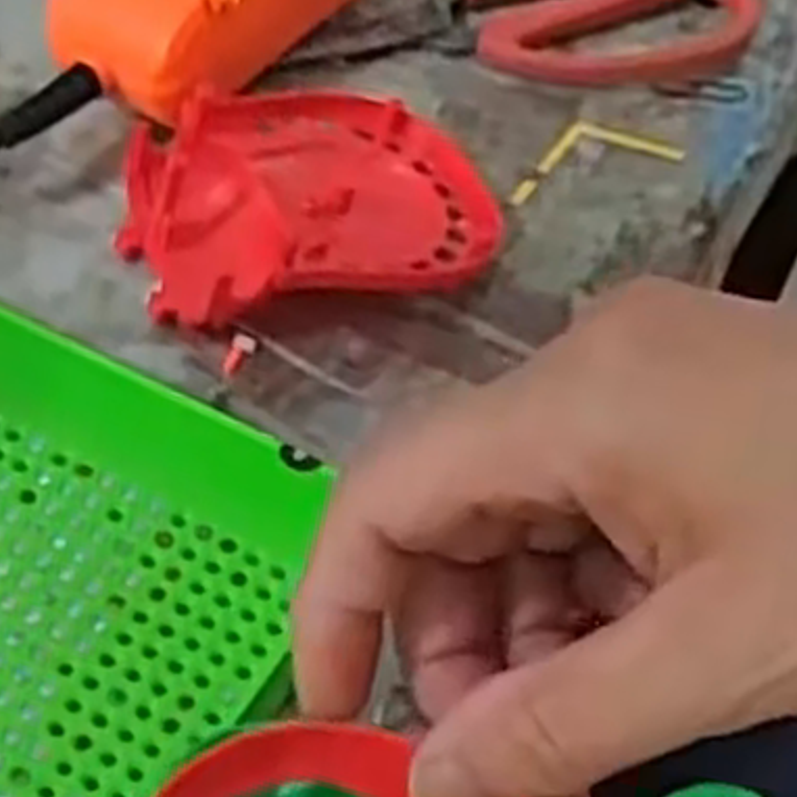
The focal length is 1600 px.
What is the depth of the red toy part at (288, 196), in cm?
43.9
